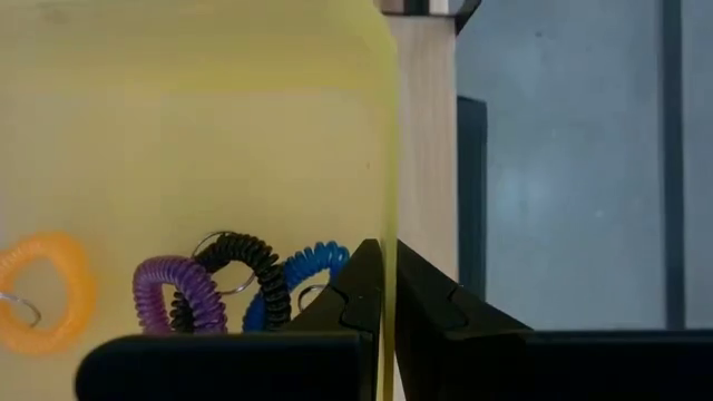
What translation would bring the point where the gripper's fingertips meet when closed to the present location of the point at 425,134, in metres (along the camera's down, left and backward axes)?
(-0.052, -0.027, -0.084)

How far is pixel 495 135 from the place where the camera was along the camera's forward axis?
121.8cm

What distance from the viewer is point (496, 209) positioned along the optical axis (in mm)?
1211

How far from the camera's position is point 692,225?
1274mm

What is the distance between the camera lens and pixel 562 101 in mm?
1244

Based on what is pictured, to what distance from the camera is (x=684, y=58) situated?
1288 mm

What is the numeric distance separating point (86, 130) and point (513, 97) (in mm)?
1287

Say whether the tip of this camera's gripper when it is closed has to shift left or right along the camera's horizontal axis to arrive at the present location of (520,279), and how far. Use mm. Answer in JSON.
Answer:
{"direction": "right", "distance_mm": 546}

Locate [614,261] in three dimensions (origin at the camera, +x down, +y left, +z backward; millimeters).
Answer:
(219, -898, -1247)

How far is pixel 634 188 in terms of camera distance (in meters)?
1.261

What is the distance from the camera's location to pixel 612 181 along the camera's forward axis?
1.254 meters

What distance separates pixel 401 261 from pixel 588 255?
4.619 feet

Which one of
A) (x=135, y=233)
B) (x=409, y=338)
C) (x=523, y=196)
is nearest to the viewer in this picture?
(x=409, y=338)

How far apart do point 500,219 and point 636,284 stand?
0.543m

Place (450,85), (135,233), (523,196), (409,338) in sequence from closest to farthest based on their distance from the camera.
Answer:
(409,338)
(135,233)
(450,85)
(523,196)

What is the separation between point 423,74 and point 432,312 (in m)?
0.156

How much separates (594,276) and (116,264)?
4.726ft

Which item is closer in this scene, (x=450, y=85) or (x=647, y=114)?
(x=450, y=85)

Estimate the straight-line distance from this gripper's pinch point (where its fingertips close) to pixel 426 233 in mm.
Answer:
89

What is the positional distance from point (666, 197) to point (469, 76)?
2.697 feet

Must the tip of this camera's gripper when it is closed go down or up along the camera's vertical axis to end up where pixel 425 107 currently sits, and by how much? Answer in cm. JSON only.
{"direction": "up", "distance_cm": 6.6}

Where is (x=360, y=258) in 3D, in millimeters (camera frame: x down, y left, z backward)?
(15, -2, -90)

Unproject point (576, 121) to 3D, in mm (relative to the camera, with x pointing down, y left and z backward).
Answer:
(-261, -766, -1247)

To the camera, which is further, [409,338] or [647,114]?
[647,114]

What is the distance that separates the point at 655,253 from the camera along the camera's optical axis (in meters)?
1.261

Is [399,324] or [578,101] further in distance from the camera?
[578,101]

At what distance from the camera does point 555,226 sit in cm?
123.0
